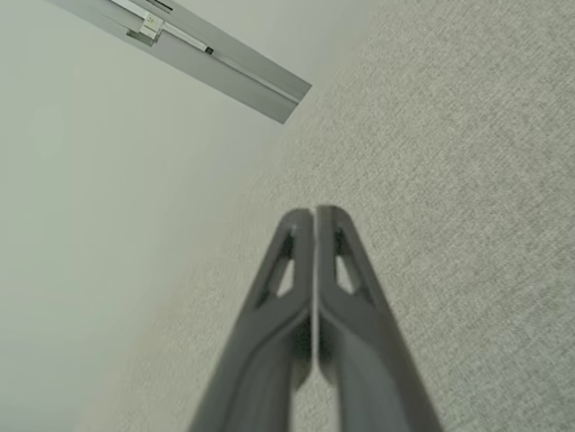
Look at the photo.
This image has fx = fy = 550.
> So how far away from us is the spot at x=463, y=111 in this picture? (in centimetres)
Somewhere near 24.9 cm.
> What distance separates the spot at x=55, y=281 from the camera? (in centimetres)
That's 97.4 cm.
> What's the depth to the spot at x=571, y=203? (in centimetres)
Estimated at 18.5 cm.
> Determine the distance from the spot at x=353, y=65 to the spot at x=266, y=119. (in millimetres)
The distance is about 435 mm.
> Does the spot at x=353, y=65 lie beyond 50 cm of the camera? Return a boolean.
false
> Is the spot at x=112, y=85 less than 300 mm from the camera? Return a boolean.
false
